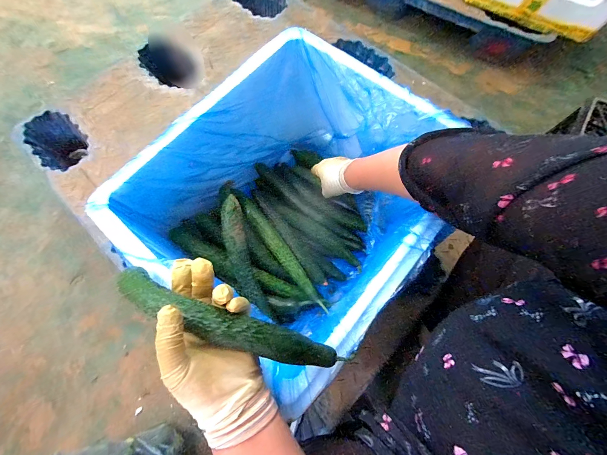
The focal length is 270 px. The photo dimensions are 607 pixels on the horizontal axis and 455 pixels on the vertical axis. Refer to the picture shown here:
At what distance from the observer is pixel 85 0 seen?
1.147m

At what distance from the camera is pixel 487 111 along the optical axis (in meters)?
1.033

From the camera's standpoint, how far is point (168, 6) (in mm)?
1149

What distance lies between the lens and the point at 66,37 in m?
1.108

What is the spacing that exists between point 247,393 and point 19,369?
2.848ft

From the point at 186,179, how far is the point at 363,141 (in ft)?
1.063

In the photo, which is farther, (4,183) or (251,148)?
(4,183)

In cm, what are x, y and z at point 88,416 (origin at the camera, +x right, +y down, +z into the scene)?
(-55.6, 49.0, 69.1)

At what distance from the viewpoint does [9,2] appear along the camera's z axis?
1.179m

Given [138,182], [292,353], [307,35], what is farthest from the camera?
[307,35]

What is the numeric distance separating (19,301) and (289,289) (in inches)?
32.83

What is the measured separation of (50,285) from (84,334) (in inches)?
7.01

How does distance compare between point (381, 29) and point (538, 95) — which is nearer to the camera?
point (538, 95)

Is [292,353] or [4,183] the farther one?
[4,183]

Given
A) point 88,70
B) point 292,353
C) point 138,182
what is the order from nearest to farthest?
point 292,353 → point 138,182 → point 88,70

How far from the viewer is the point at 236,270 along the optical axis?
462 millimetres

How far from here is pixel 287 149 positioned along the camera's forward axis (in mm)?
624

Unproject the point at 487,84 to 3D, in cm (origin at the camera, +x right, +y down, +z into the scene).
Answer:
(68.8, -53.7, 100.1)

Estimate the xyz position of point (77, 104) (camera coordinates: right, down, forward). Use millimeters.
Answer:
(-700, -380, 829)

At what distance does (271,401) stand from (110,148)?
84.0 centimetres

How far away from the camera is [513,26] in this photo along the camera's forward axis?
895 mm

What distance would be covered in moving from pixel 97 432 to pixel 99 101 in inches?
36.66

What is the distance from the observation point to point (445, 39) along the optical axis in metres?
1.032
